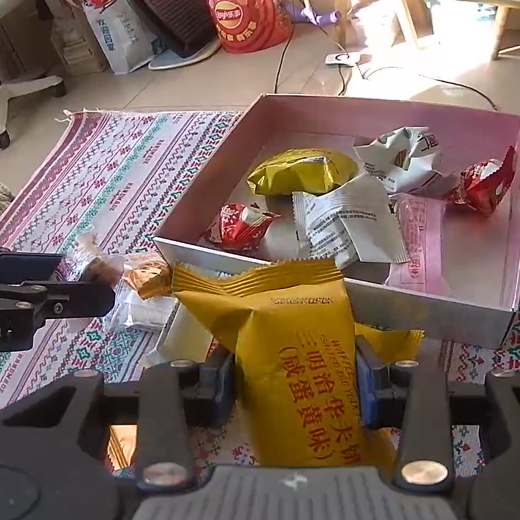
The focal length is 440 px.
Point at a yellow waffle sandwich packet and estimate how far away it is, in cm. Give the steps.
Pixel: (315, 171)
Opposite edges: (251, 172), (356, 171)
Size in the image = sqrt((356 - 251)**2 + (172 - 171)**2) = 105 px
Physical size ~ 8.6 cm
Depth = focal length * physical size / size in the image = 440 * 8.6 / 105 = 36.0 cm
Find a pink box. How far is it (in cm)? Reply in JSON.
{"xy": [482, 250], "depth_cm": 30.2}
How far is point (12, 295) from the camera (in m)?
0.15
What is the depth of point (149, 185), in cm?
44.0
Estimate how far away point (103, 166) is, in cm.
48.4
